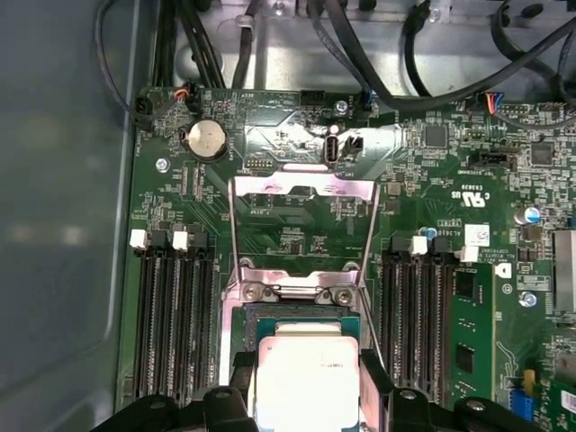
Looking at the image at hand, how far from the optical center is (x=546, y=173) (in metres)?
0.191

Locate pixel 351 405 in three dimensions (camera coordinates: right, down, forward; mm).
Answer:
(27, 76, 144)

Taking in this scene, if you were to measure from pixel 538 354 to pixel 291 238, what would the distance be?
0.141 m

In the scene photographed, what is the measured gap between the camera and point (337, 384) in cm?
14.4

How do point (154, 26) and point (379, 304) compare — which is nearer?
point (379, 304)

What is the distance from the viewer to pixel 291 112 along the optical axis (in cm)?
19.4

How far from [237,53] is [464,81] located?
5.36 inches

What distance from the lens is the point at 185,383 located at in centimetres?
17.9

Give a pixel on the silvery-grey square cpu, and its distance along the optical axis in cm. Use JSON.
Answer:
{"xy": [308, 377], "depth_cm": 14.4}

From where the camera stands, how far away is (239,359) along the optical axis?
0.453 ft

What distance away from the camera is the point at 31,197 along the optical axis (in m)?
0.121

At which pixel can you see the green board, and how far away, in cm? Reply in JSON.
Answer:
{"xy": [297, 144], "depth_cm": 19.2}

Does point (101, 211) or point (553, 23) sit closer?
point (101, 211)

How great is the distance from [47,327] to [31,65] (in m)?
0.093

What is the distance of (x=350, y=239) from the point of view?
187 millimetres

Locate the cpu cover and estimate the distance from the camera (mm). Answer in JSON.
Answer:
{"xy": [302, 179], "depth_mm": 142}

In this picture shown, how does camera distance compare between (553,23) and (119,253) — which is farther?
(553,23)

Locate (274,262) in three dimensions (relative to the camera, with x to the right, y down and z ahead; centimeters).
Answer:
(-0.6, 2.2, 18.6)

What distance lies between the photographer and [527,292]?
0.184 m

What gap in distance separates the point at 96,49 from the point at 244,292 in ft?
0.421
